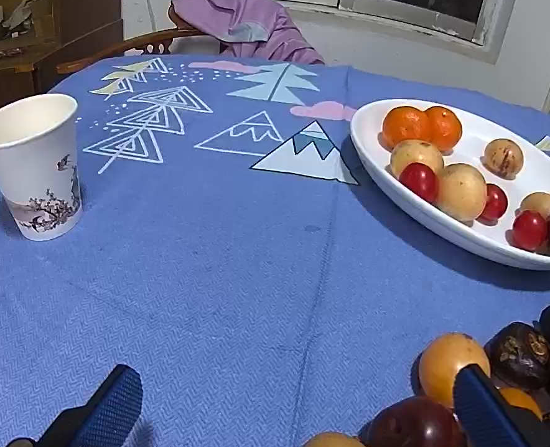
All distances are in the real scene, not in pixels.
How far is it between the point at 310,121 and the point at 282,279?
218mm

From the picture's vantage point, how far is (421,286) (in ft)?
0.76

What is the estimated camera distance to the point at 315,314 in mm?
207

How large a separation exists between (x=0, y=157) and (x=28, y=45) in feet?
3.39

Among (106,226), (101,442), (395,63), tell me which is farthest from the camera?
(395,63)

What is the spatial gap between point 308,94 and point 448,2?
1188 mm

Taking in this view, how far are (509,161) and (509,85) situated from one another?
1214mm

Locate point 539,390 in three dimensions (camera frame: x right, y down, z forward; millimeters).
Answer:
(156, 95, 170)

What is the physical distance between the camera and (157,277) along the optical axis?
0.717 feet

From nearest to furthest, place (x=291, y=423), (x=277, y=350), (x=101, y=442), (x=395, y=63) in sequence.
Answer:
(x=101, y=442), (x=291, y=423), (x=277, y=350), (x=395, y=63)

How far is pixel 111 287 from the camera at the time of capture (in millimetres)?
209

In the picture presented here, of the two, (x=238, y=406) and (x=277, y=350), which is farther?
(x=277, y=350)

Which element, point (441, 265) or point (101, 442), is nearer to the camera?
point (101, 442)

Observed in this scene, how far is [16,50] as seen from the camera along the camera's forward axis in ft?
2.82

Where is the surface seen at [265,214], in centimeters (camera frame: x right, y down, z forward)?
(-0.7, -0.6, 27.0)

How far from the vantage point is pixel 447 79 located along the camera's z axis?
1.26 meters

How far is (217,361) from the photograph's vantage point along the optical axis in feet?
0.59

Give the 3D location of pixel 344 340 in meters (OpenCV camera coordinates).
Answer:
(0.037, 0.062, 0.195)

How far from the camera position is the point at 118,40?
1196 mm

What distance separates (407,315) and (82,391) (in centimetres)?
18.4

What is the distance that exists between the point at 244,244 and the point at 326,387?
108mm

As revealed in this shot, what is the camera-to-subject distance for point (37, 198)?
0.688 ft
